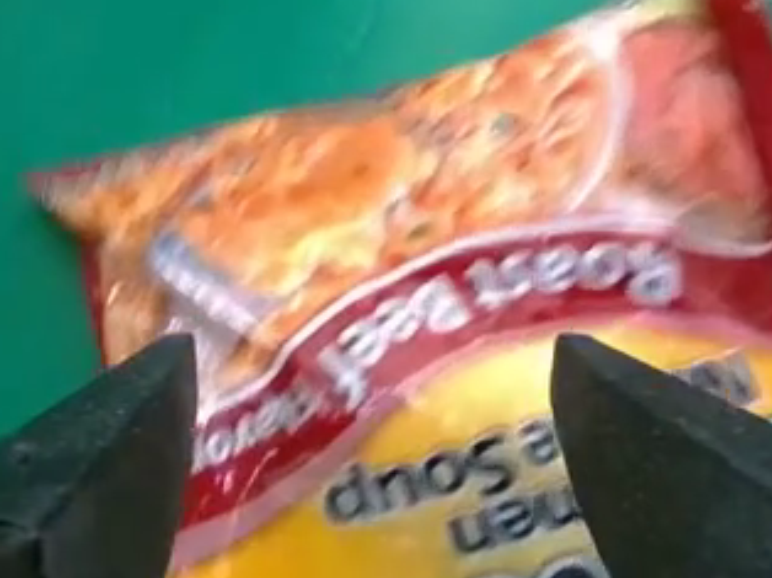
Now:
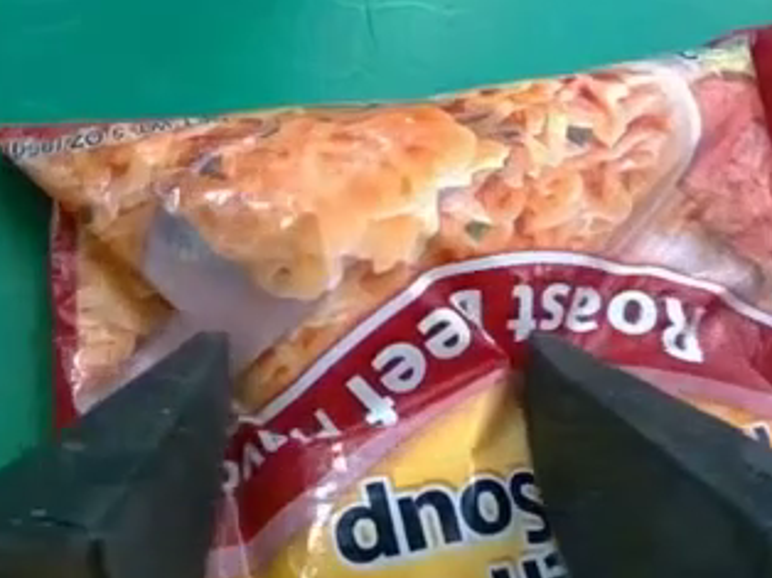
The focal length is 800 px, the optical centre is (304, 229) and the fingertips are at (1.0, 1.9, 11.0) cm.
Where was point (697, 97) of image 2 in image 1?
[629, 52]
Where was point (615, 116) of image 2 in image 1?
[540, 97]
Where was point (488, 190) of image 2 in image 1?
[426, 195]
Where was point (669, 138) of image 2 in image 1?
[599, 101]
